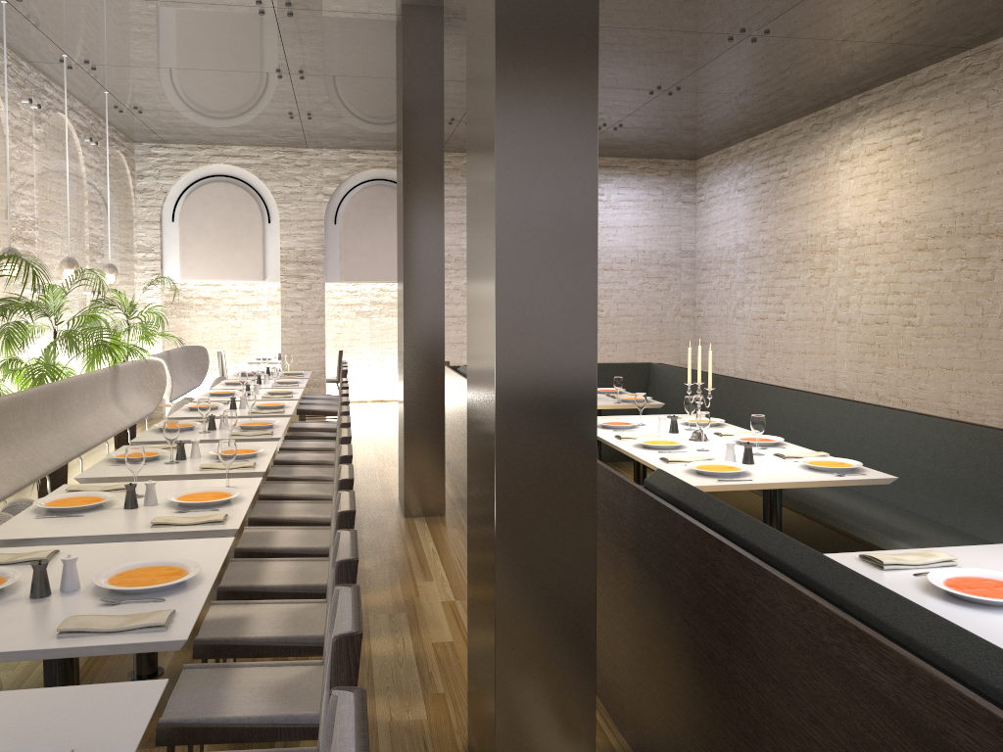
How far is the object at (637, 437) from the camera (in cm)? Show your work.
Endpoints: (614, 436), (659, 436)
Real span ≈ 29.7 cm
Apparent span = 659 − 614 = 45 px
Focal length ≈ 870 px
Distance from the camera = focal length × real span ÷ apparent span = 870 × 29.7 ÷ 45 = 574.2 cm
